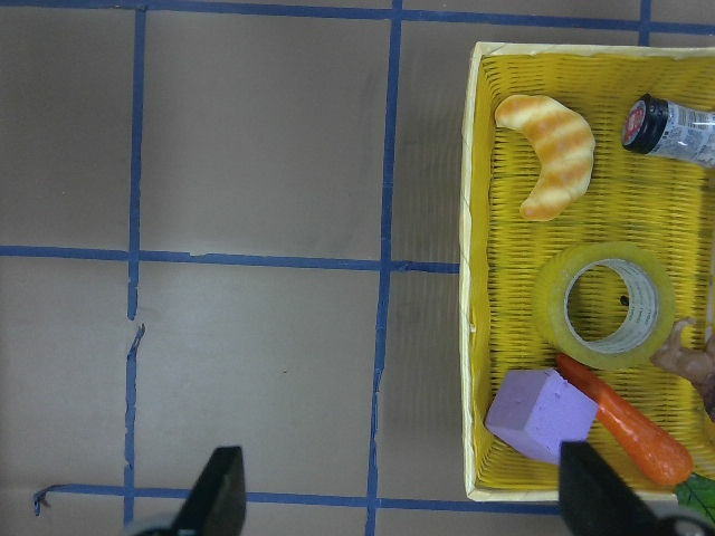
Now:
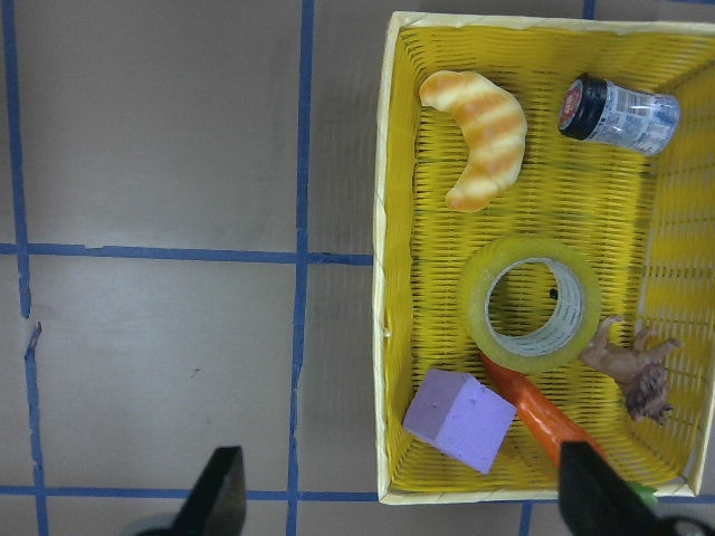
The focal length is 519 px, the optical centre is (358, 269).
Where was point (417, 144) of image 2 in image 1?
[492, 161]
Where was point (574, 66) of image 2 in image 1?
[635, 90]
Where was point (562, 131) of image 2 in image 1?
[626, 147]
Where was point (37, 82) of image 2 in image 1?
[160, 110]
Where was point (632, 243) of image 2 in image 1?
[697, 253]
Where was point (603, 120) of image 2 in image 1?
[667, 133]
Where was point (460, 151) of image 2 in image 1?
[532, 166]
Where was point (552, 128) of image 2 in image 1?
[616, 146]
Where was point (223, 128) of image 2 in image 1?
[319, 149]
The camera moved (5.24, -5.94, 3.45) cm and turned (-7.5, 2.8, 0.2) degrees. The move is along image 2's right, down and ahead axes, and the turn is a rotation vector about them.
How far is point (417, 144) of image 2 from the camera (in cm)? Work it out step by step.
Same point in image 1: (492, 161)
Lens distortion: small
Corrected for the turn = (492, 161) rotated by (7.5, -2.8, -0.2) degrees = (469, 89)
Shift in y = 89 - 144 = -55 px
Pixels from centre = 89 - 269 = -180 px
Depth = (focal length · move down - pixels from centre · move ahead) / shift = (519 · (-5.94) - (-180) · 3.45) / (-55) = (-3082.86 - (-621)) / (-55) = -2461.86 / (-55) = 44.8 cm
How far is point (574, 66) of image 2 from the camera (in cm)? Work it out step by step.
Same point in image 1: (635, 90)
Lens distortion: small
Corrected for the turn = (635, 90) rotated by (7.5, -2.8, -0.2) degrees = (617, 15)
Shift in y = 15 - 66 = -51 px
Pixels from centre = 15 - 269 = -254 px
Depth = (focal length · move down - pixels from centre · move ahead) / shift = (519 · (-5.94) - (-254) · 3.45) / (-51) = (-3082.86 - (-876.3)) / (-51) = -2206.56 / (-51) = 43.3 cm
